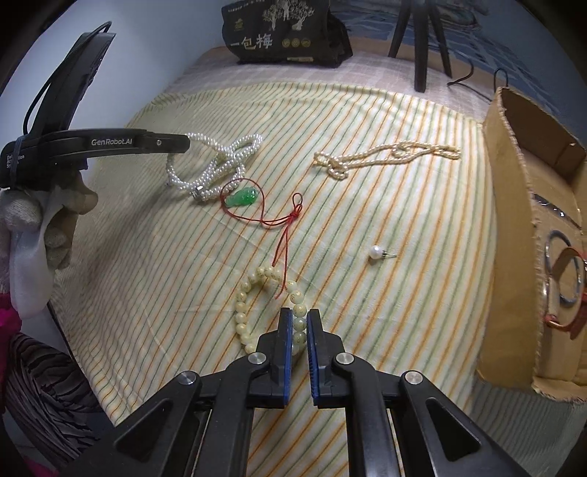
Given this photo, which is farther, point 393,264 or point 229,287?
point 229,287

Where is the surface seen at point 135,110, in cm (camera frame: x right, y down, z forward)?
(-37.3, -33.7, 34.6)

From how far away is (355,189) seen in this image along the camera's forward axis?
0.163 meters

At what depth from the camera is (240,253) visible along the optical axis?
0.544ft

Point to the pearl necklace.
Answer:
(220, 165)

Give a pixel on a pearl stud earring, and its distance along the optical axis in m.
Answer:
(375,251), 0.139 m

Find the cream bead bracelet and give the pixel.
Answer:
[244,305]

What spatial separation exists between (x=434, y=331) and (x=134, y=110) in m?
0.643

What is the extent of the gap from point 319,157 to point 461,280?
0.147 m

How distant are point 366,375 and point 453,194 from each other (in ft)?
0.508

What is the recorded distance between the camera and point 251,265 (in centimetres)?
16.0

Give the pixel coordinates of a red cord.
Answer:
(242, 196)

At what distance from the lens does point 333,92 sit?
0.214m

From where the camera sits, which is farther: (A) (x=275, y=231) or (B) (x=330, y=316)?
(A) (x=275, y=231)

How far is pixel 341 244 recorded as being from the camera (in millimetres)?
150

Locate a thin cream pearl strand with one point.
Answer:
[385, 154]

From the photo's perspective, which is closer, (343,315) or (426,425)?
(426,425)

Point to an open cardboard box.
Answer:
(514, 220)

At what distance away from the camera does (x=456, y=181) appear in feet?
0.477

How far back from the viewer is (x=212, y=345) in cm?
14.6

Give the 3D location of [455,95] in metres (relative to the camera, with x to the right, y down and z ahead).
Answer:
(0.214, -0.213, 0.187)

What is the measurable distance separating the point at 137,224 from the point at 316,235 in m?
0.206

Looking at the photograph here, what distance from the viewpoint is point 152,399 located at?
0.050 meters
